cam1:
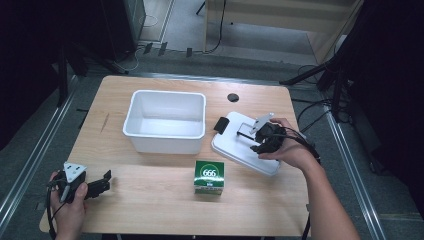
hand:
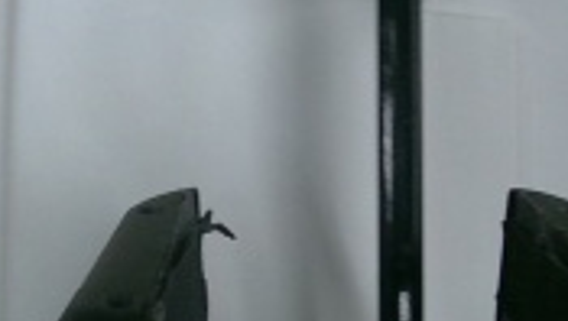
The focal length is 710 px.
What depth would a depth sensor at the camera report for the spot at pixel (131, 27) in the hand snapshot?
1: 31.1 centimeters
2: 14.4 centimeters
2

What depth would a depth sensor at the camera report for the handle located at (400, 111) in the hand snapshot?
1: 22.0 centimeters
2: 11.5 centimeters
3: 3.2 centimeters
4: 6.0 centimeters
2

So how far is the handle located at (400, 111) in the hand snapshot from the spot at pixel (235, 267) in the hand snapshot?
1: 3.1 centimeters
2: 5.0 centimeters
2

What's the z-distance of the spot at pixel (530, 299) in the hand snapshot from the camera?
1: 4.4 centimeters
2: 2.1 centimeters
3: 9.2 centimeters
3

